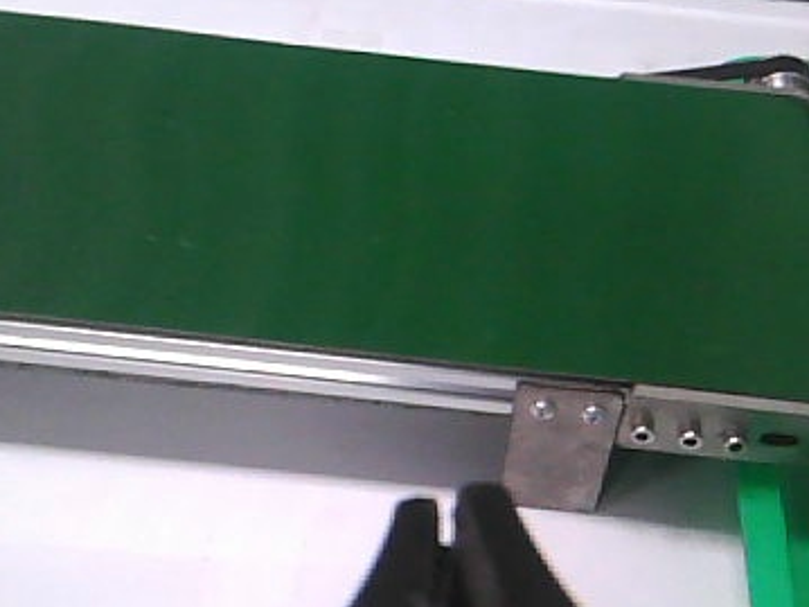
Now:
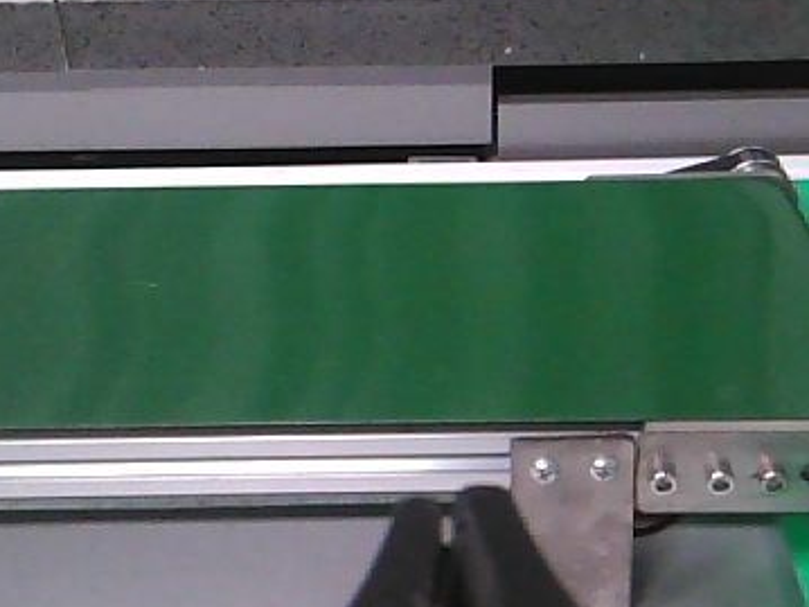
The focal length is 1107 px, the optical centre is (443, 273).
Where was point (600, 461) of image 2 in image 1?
[592, 409]
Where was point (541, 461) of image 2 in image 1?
[541, 402]
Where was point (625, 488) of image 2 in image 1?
[609, 428]
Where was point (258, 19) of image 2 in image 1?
out of view
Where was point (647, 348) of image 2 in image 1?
[649, 297]
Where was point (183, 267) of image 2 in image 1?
[232, 143]
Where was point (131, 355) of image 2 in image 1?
[187, 248]
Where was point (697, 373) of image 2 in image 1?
[689, 332]
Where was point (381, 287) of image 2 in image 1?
[416, 193]
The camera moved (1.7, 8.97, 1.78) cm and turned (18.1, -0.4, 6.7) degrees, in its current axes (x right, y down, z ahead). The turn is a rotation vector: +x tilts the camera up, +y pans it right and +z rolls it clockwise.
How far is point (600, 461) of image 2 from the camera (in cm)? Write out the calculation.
Match in image 1: (592, 409)
Lens distortion: small
Corrected for the turn = (592, 409) rotated by (-18.1, 0.4, -6.7) degrees = (652, 769)
Parallax in y = 769 - 461 = 308 px
Pixels from centre = 769 - 273 = 496 px
Depth = (focal length * move down - pixels from centre * move ahead) / parallax = (1107 * 8.97 - 496 * 1.78) / 308 = (9929.79 - 882.88) / 308 = 9046.91 / 308 = 29.4 cm
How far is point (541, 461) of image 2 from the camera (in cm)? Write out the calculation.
Match in image 1: (541, 402)
Lens distortion: small
Corrected for the turn = (541, 402) rotated by (-18.1, 0.4, -6.7) degrees = (596, 768)
Parallax in y = 768 - 461 = 307 px
Pixels from centre = 768 - 273 = 495 px
Depth = (focal length * move down - pixels from centre * move ahead) / parallax = (1107 * 8.97 - 495 * 1.78) / 307 = (9929.79 - 881.1) / 307 = 9048.69 / 307 = 29.5 cm
